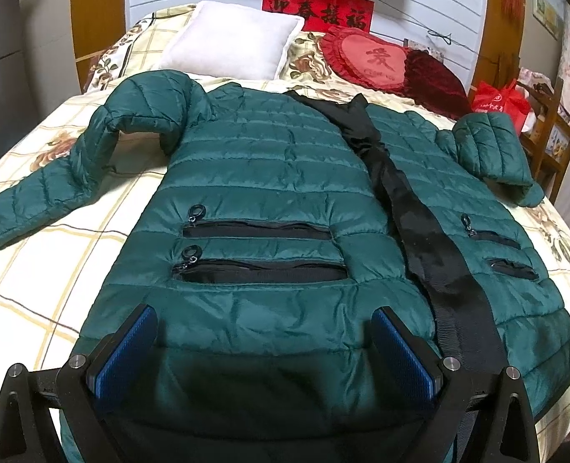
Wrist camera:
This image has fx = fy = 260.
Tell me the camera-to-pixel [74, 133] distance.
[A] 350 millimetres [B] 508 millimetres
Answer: [A]
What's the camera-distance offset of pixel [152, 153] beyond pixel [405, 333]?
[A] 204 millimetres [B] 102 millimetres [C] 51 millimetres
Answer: [A]
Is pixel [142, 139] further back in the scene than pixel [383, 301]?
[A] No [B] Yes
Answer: [B]
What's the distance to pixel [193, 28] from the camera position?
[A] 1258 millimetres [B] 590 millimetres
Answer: [B]
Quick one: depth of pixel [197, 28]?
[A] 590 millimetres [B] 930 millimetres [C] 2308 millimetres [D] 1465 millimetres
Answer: [A]
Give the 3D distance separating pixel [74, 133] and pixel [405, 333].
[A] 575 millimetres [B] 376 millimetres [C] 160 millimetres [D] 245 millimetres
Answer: [A]
